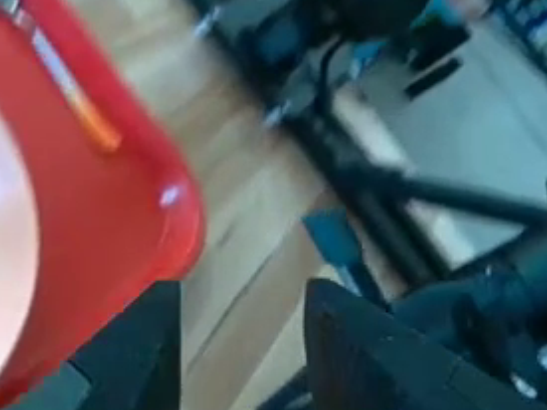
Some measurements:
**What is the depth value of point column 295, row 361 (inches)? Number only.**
19.2

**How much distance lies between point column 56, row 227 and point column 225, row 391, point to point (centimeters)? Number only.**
15.4

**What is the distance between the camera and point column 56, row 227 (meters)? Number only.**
0.380

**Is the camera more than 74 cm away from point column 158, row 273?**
no

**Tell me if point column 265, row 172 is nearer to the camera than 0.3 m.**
no

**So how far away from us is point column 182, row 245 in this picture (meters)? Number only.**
0.429

